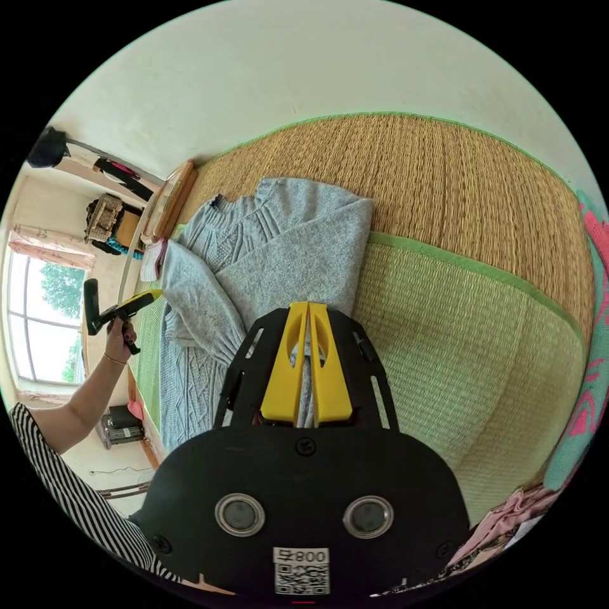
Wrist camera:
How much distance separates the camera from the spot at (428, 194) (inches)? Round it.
7
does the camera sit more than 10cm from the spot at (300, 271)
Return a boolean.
True
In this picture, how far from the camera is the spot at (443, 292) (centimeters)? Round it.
17
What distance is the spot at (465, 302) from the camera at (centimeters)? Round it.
15
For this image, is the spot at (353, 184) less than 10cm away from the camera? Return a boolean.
False
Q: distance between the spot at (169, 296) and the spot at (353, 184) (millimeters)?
465
